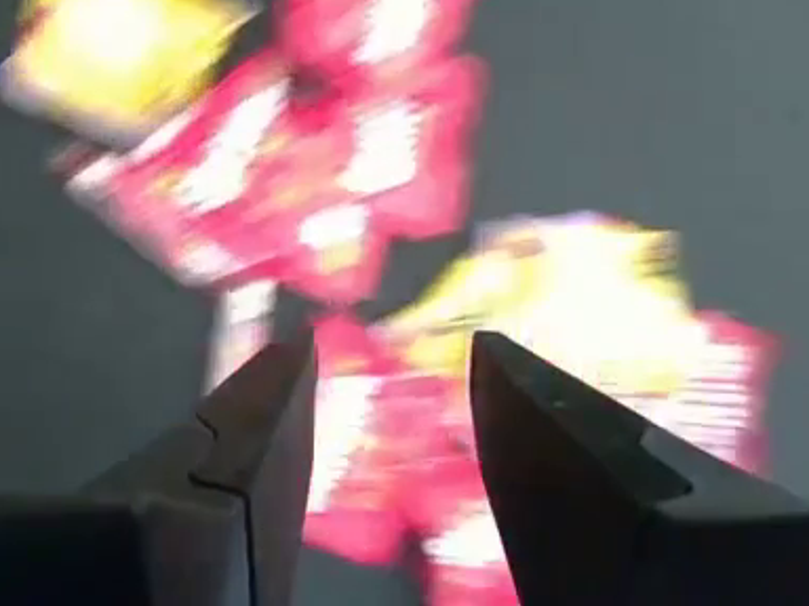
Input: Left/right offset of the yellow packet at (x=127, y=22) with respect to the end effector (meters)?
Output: left 0.093 m
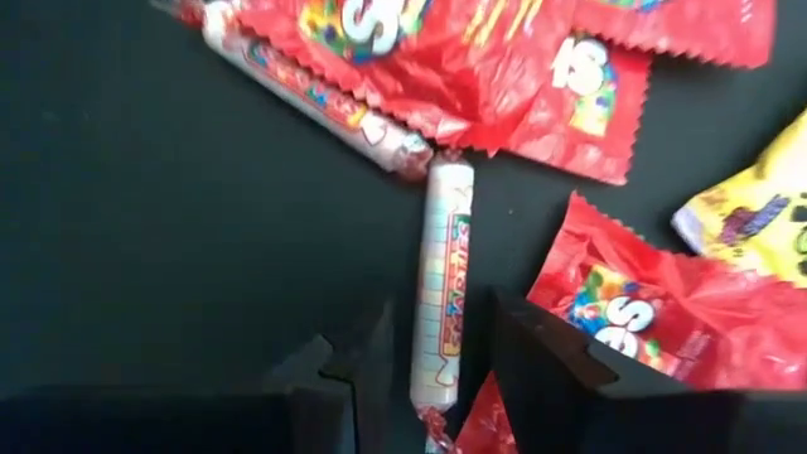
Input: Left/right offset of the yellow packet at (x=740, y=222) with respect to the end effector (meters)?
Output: right 0.077 m
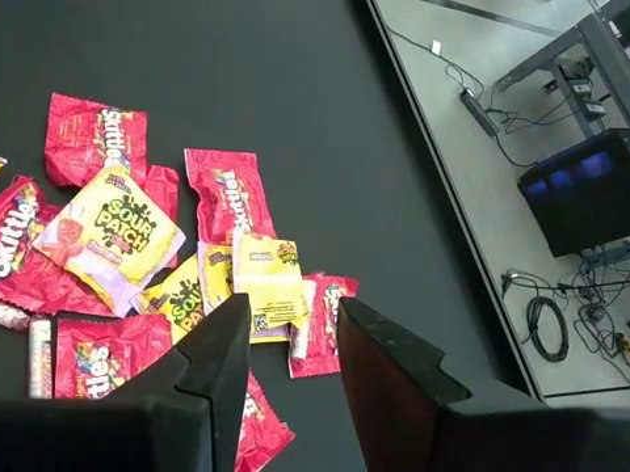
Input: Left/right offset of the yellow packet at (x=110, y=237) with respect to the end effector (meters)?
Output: left 0.110 m
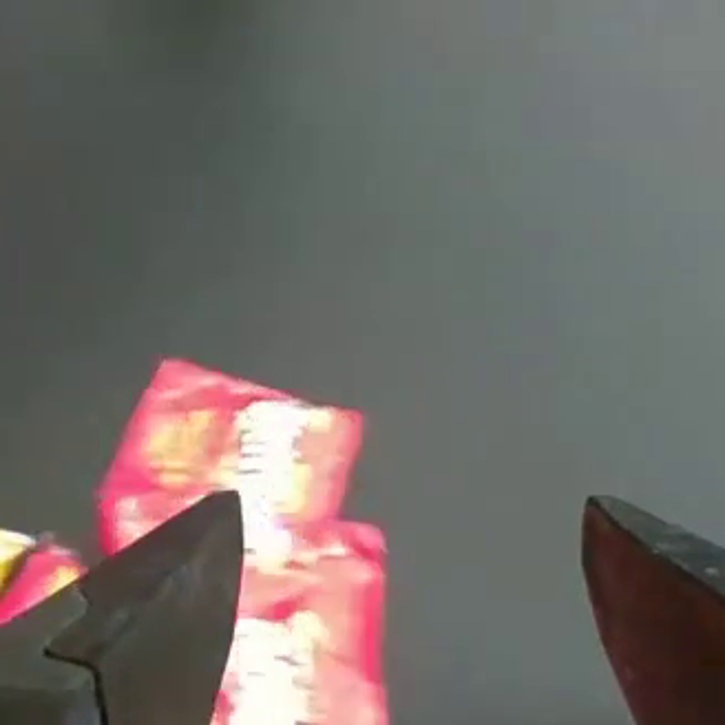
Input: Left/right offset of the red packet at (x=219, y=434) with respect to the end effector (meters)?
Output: left 0.057 m
